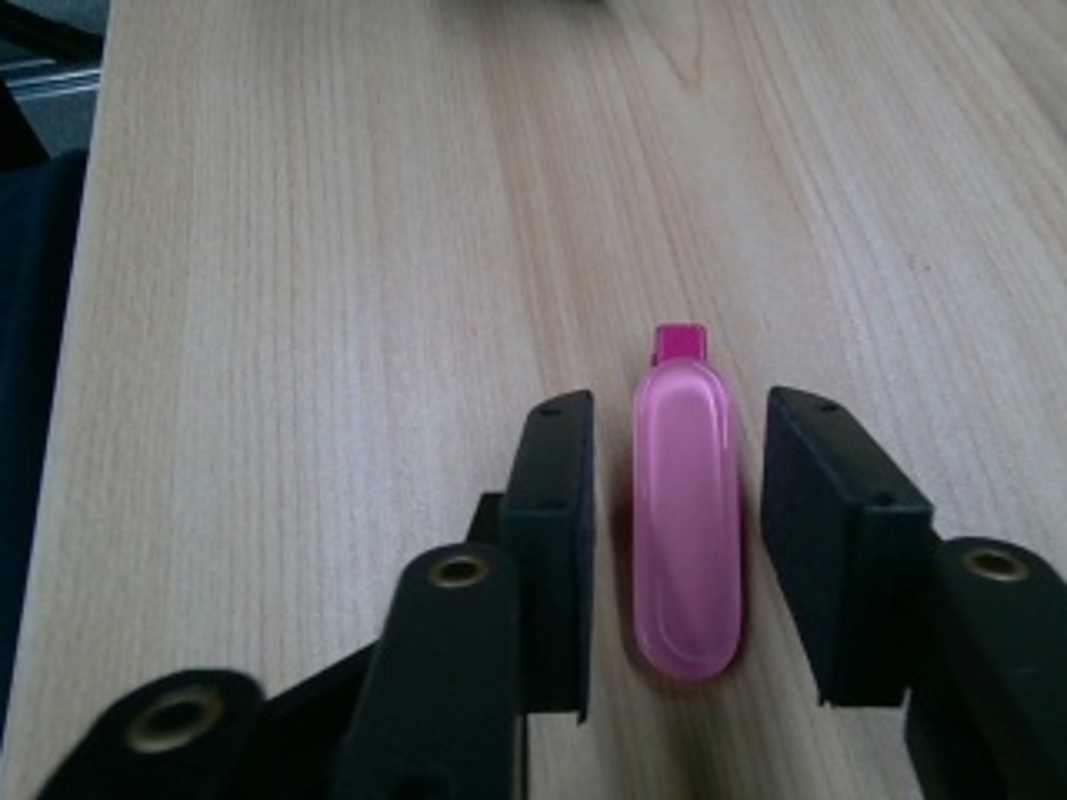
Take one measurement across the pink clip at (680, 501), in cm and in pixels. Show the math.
Physical size ~ 1.3 cm
Edge pixels: (635, 501), (738, 501)
Size in pixels = 738 - 635 = 103 px
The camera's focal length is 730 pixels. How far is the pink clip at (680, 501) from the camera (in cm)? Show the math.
Depth = focal length * physical size / size in pixels = 730 * 1.3 / 103 = 9.2 cm
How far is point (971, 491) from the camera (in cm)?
11.3
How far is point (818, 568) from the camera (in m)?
0.077
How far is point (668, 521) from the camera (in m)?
0.089
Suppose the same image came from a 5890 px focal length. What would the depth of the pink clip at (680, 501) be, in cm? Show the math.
Depth = focal length * physical size / size in pixels = 5890 * 1.3 / 103 = 74.3 cm
